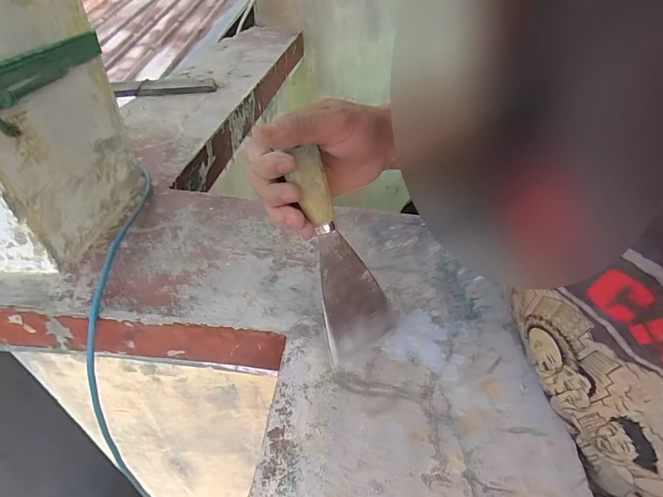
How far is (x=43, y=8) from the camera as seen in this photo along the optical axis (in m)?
0.349

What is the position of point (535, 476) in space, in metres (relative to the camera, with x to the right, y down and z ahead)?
(0.142, 0.159, 0.263)

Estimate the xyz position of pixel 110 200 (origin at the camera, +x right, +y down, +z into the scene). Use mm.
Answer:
(-269, -59, 460)

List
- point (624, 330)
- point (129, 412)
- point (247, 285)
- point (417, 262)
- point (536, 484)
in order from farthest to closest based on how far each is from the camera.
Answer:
point (129, 412) → point (417, 262) → point (247, 285) → point (536, 484) → point (624, 330)

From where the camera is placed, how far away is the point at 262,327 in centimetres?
34.6

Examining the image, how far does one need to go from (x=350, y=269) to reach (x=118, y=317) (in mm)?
223

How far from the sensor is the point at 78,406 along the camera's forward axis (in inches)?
22.74

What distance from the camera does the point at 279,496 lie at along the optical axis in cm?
24.6

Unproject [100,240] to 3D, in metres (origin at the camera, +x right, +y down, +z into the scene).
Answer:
(-0.261, -0.009, 0.427)

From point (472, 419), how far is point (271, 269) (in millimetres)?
234

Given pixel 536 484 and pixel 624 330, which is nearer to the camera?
pixel 624 330

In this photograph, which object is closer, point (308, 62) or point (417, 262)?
point (417, 262)

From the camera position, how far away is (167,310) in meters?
0.355

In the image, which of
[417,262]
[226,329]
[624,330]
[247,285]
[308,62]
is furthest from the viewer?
[308,62]

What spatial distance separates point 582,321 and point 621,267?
0.191 ft

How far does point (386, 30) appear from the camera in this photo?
1371mm

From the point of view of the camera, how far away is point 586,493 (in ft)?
0.842

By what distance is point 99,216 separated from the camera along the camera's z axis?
17.45 inches

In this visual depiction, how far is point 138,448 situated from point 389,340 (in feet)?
1.903

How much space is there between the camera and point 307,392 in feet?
0.990

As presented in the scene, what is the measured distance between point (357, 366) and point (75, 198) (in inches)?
13.52

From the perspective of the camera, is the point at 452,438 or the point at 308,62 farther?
the point at 308,62

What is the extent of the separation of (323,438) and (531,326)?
18.4 cm
